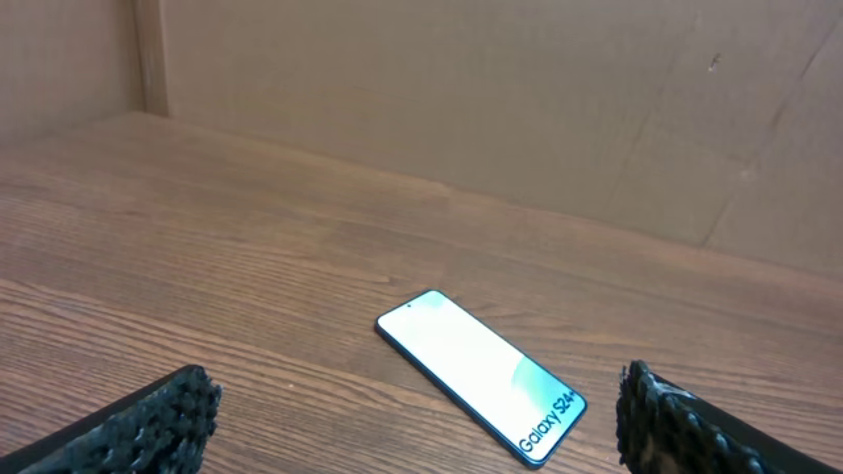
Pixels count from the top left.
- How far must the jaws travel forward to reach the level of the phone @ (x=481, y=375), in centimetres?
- approximately 16.5cm
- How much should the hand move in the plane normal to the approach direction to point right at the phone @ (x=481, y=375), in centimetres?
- right 4.3cm / down 15.6cm
